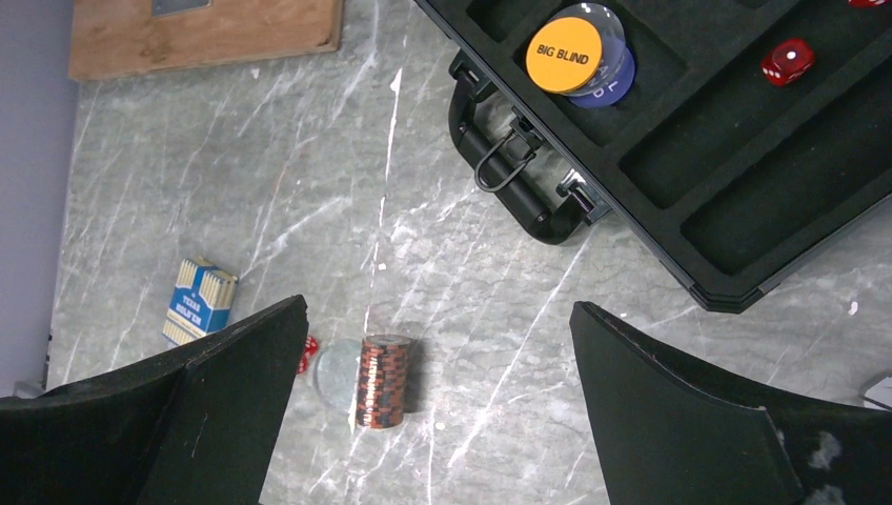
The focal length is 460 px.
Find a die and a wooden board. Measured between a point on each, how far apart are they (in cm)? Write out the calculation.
Die: at (788, 62), depth ≈ 24.6 cm
Wooden board: at (128, 42), depth ≈ 55.1 cm
Gap across the image ≈ 59.9 cm
Depth gap = 55.1 - 24.6 = 30.5 cm
Distance = sqrt(gap across the image^2 + depth gap^2) = sqrt(59.9^2 + 30.5^2) = 67.2 cm
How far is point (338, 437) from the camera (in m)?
0.417
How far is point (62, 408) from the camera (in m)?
0.059
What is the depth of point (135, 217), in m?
0.552
